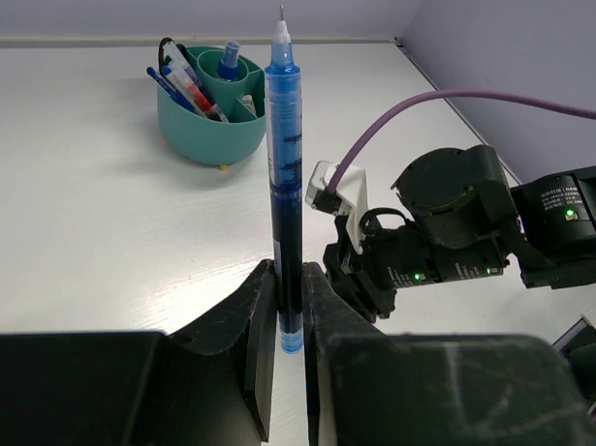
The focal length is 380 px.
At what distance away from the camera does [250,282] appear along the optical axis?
11.6 cm

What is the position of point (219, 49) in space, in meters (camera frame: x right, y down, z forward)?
(-0.098, -0.216, 0.474)

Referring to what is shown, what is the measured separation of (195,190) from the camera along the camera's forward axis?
489 millimetres

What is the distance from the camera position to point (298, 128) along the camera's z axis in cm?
9.7

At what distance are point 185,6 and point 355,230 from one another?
1.771ft

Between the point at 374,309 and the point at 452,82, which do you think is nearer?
the point at 374,309

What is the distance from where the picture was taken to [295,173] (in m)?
0.104

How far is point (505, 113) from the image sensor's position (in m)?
0.791

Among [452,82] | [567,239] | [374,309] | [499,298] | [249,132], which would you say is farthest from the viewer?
[452,82]

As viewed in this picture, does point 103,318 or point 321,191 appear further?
point 103,318

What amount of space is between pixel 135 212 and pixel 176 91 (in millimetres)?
147

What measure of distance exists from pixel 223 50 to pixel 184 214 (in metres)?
0.205

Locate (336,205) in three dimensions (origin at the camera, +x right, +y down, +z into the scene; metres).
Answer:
(0.032, -0.015, 0.316)

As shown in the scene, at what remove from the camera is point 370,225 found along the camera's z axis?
13.81 inches

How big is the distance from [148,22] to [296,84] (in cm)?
66.6

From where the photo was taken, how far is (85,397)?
31 millimetres

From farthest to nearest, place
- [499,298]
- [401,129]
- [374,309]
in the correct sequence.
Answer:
1. [401,129]
2. [499,298]
3. [374,309]

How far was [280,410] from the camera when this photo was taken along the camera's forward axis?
37.8cm

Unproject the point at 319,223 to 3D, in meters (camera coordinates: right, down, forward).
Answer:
(0.030, 0.001, 0.526)

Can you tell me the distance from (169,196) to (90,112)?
6.48 inches

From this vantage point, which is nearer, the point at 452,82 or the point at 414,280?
the point at 414,280

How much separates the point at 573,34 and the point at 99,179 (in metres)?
0.807

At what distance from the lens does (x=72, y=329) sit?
1.175 ft
